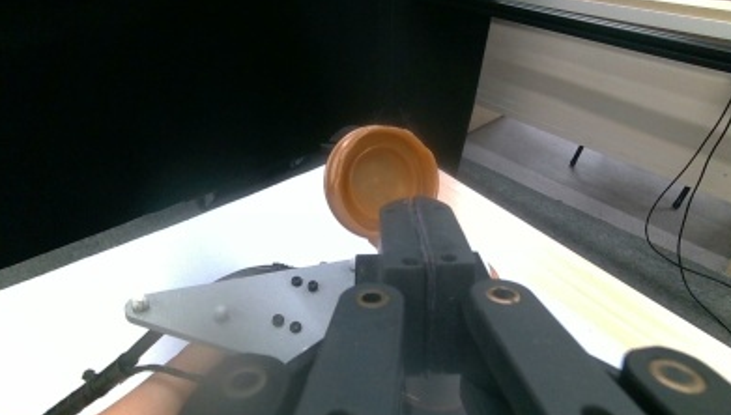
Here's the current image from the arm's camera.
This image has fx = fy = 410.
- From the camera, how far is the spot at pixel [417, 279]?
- about 8.2 centimeters
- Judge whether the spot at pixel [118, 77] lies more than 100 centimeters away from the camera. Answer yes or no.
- no
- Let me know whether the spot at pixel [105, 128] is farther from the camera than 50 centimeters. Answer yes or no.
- yes
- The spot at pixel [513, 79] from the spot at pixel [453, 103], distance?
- about 35.9 centimeters
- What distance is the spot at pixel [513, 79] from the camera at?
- about 154.3 centimeters
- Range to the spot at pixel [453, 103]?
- about 135.7 centimeters
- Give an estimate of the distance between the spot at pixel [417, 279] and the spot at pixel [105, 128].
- about 93.3 centimeters
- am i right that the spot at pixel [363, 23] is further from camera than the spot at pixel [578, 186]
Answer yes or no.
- no
